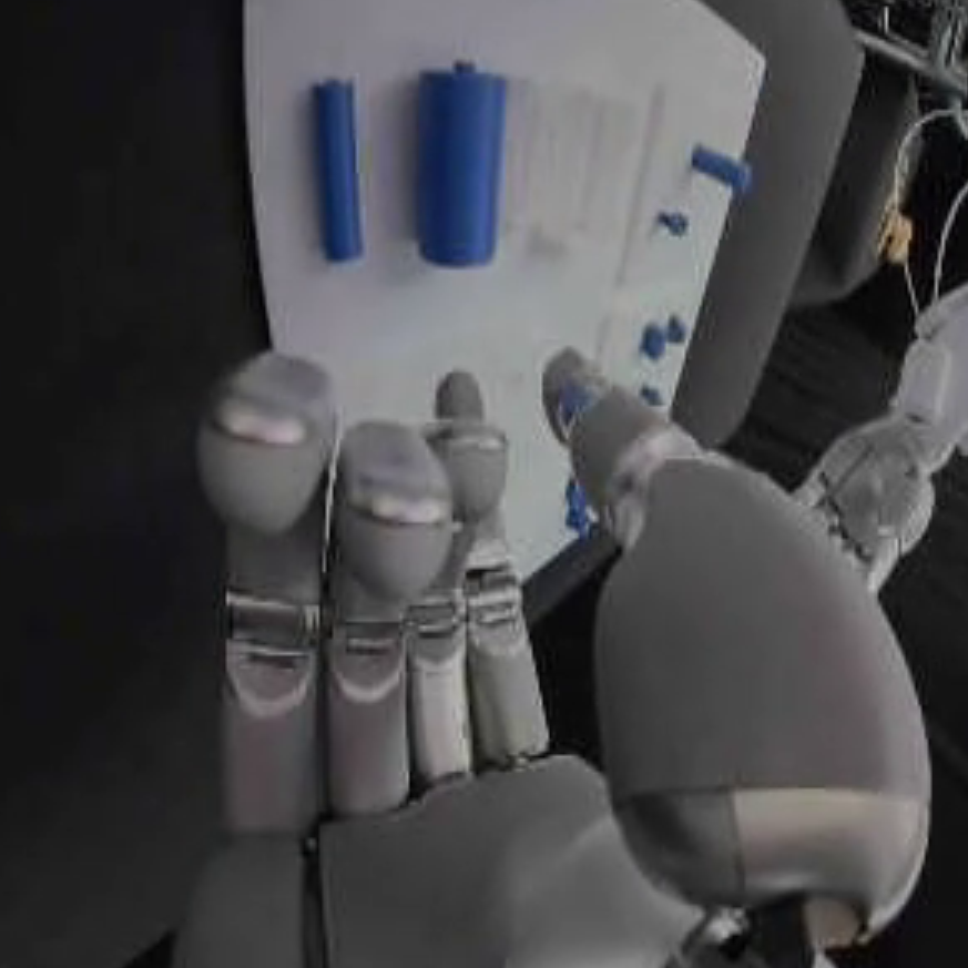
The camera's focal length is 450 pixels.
**How big is the blue cylinder at column 460, row 114 along its longest side?**
~59mm

**How much distance separates the camera from the blue cylinder at column 460, row 114?**
~130mm

